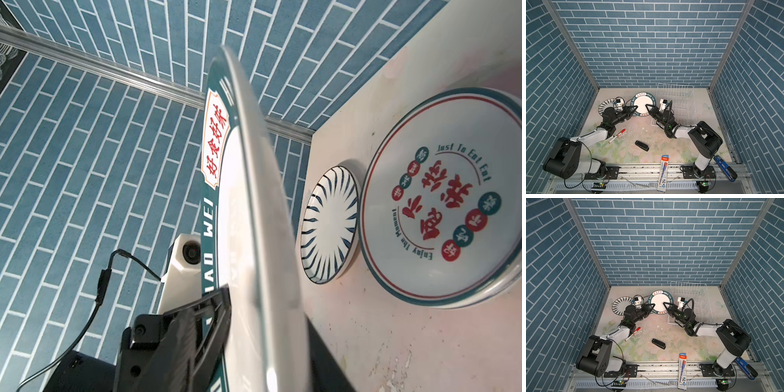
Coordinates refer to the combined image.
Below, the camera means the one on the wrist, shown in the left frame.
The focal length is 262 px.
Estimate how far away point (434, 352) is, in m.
0.246
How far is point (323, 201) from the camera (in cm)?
55.1
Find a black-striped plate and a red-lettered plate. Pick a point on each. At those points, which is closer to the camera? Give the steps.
Black-striped plate: pixel (329, 224), depth ≈ 50.2 cm
Red-lettered plate: pixel (454, 199), depth ≈ 25.0 cm
Comparison: 25.0 < 50.2
Closer: red-lettered plate
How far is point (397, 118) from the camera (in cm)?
39.4
